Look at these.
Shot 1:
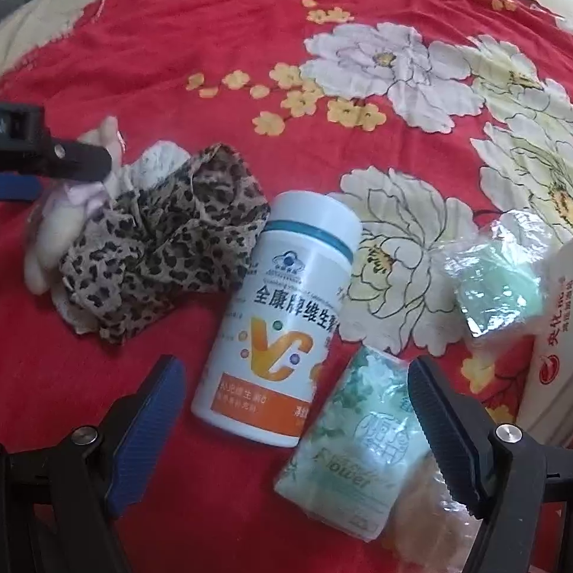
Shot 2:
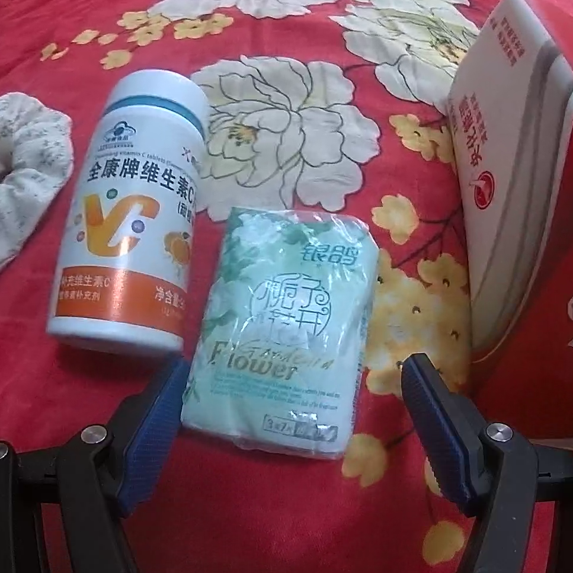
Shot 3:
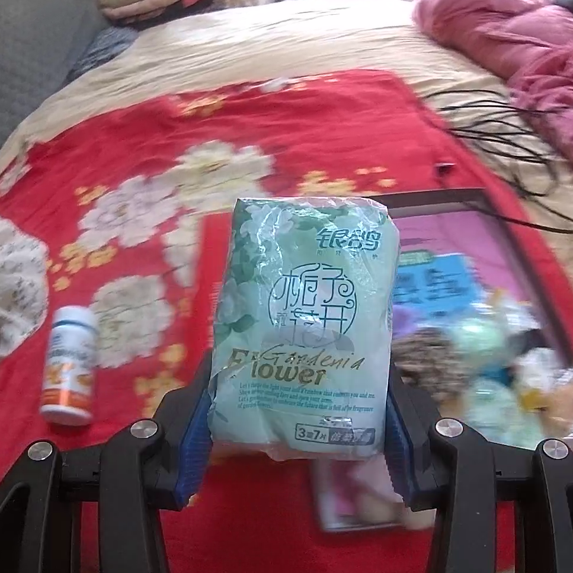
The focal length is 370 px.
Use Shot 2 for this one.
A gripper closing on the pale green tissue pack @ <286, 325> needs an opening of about 5.1 cm.
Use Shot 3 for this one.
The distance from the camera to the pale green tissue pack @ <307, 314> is 9.7 cm.
